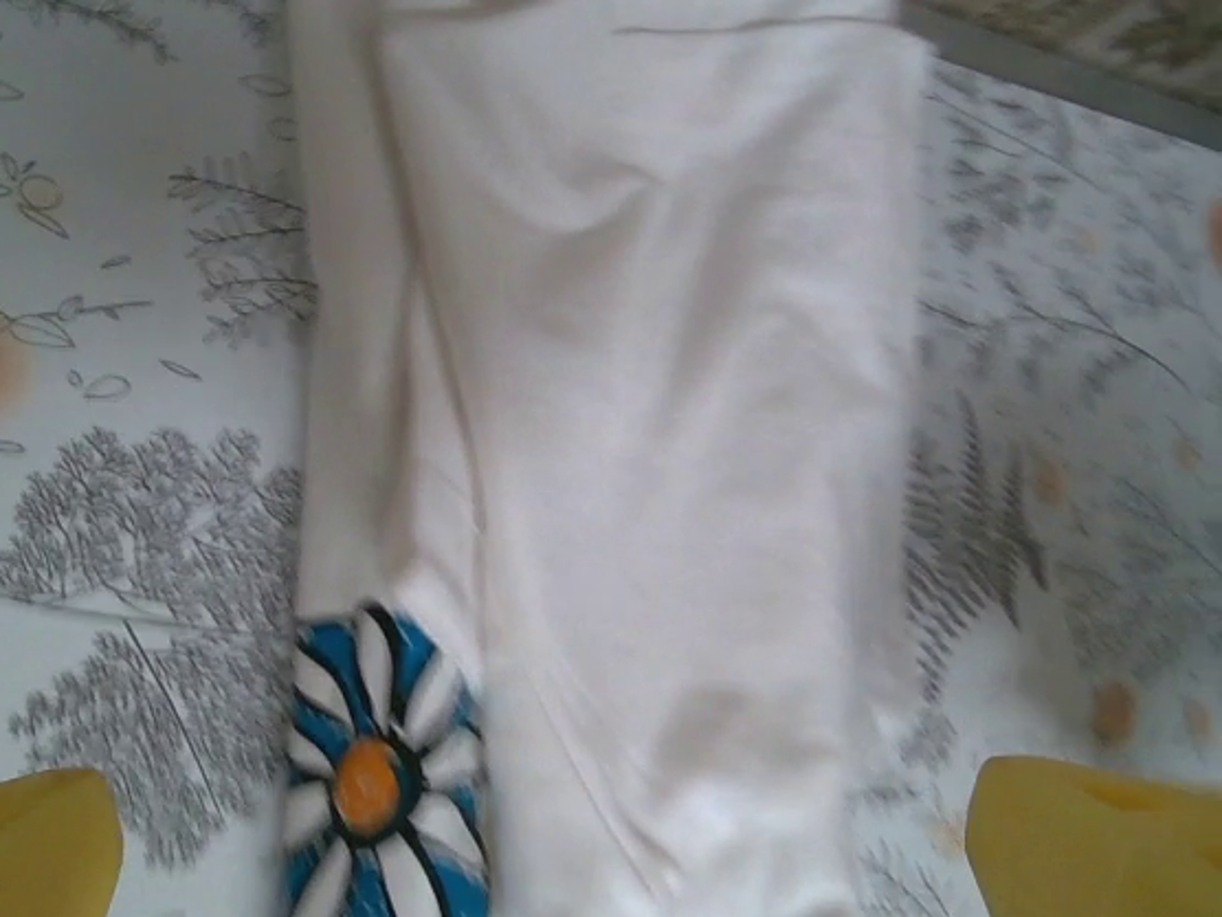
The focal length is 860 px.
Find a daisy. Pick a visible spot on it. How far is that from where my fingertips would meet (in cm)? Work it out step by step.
Where the fingertips would meet: pixel (542, 803), depth: about 9.4 cm
Daisy: pixel (383, 852), depth: about 16.1 cm
Ahead = object depth - fingertip depth = 16.1 - 9.4 = 6.7 cm
Right of the fingertips: about -2.9 cm
Down from the fingertips: about 3.4 cm
Total distance = sqrt(ahead^2 + right^2 + down^2) = sqrt(6.7^2 + (-2.9)^2 + 3.4^2) = 8.1 cm
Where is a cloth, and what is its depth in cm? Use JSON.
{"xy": [614, 190], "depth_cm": 21.1}
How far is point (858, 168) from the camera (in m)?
0.235
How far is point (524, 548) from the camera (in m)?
0.184
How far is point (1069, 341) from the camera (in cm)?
30.3
